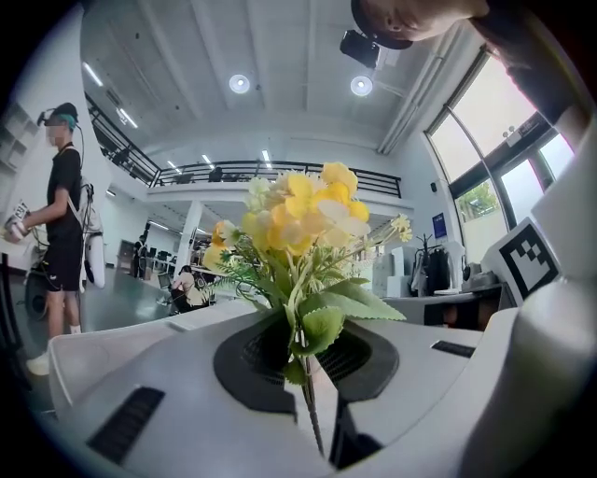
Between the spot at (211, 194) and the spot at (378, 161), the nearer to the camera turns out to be the spot at (211, 194).
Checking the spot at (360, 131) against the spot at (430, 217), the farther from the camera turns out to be the spot at (360, 131).
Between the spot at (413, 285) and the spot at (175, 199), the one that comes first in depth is the spot at (413, 285).
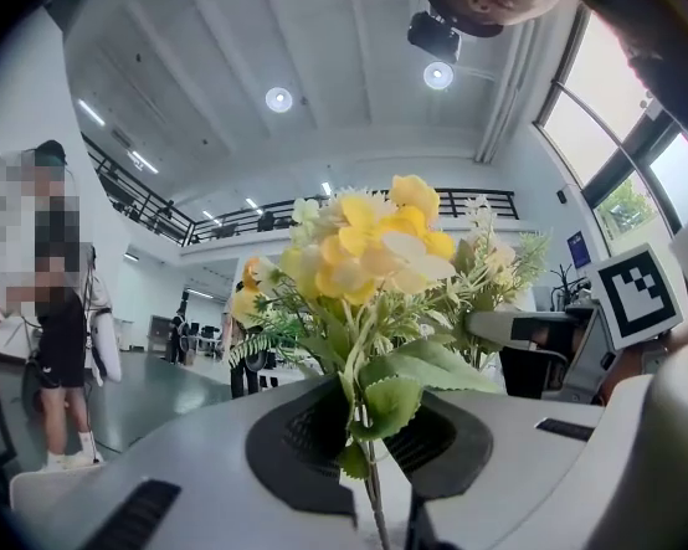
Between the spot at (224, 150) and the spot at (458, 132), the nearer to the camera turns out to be the spot at (458, 132).
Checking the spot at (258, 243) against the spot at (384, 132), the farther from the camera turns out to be the spot at (384, 132).
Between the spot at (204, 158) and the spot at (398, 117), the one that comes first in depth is the spot at (398, 117).
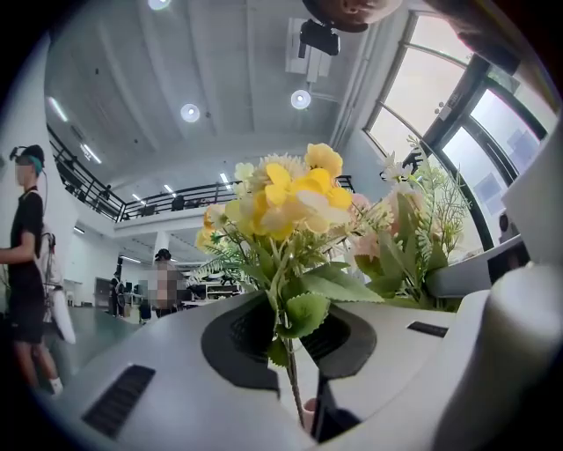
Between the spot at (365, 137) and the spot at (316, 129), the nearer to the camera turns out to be the spot at (365, 137).
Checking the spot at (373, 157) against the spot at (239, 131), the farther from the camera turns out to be the spot at (239, 131).
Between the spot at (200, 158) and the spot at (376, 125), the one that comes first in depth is the spot at (376, 125).
